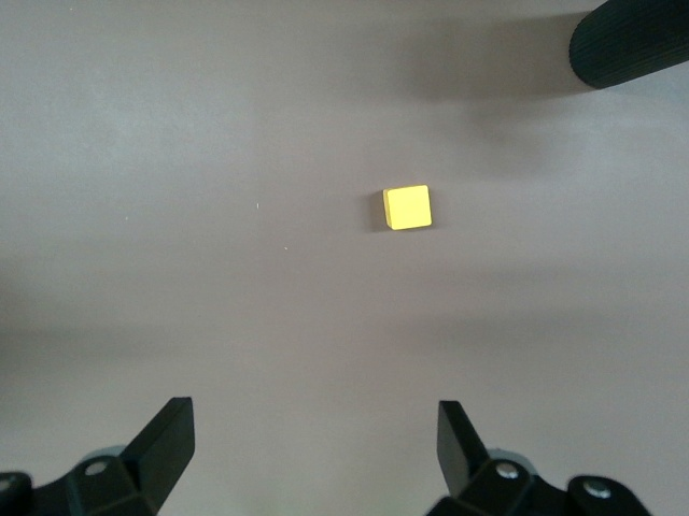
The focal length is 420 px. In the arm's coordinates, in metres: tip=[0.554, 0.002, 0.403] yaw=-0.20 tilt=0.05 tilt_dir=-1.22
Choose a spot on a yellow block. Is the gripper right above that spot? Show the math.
Yellow block: pixel (407, 203)
Spot straight below the gripper: (328, 256)
Gap right in the image ~ 0.098 m
Gap up in the image ~ 0.071 m
Image right, in the arm's axes = (cos(yaw), sin(yaw)) = (cos(-0.20), sin(-0.20)) = (0.980, -0.199)
Image up, in the arm's axes = (-sin(yaw), cos(yaw)) = (0.199, 0.980)
Move = gap right * image right + gap up * image up = 0.098 * (0.980, -0.199) + 0.071 * (0.199, 0.980) = (0.110, 0.050) m
Target = tip + move = (0.554, 0.002) + (0.110, 0.050) = (0.664, 0.052) m
Length of the move = sqrt(0.110**2 + 0.050**2) = 0.121 m
Lined up (within 0.02 m)? 0.121 >= 0.02, so no
